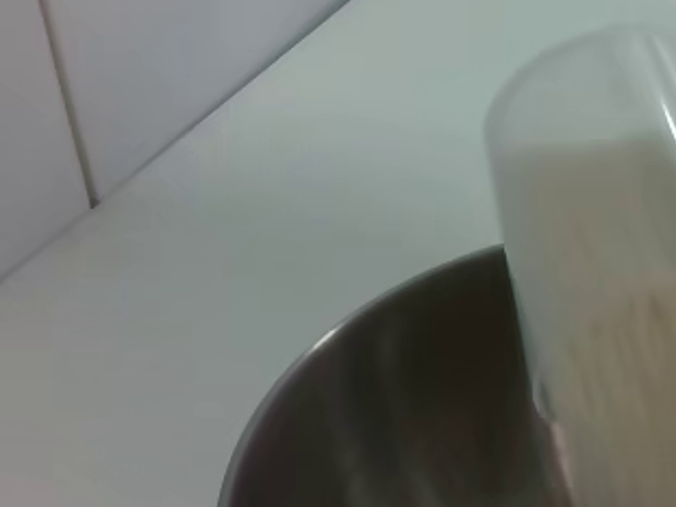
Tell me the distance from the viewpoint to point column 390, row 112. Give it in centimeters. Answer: 66.9 centimeters.
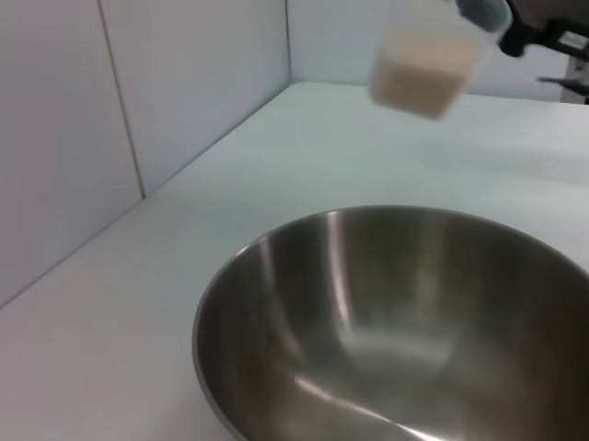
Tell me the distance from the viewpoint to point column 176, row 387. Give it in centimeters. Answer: 38.7 centimeters.
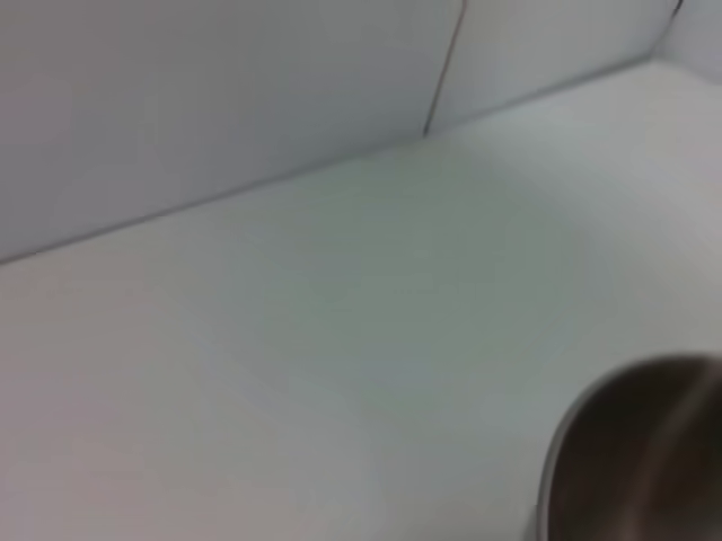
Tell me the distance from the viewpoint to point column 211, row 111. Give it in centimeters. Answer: 38.7 centimeters.
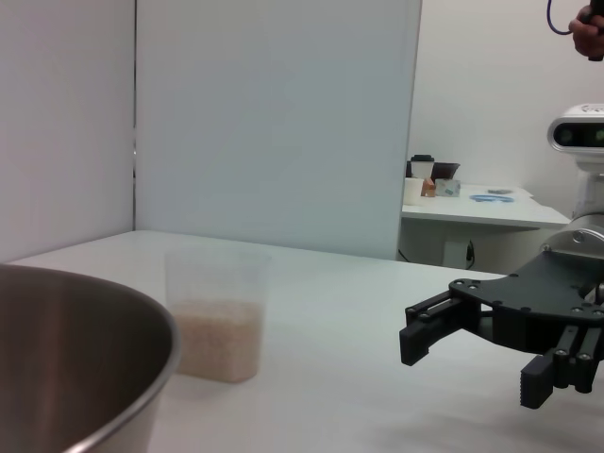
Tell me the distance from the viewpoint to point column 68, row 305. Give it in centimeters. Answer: 33.4 centimeters.
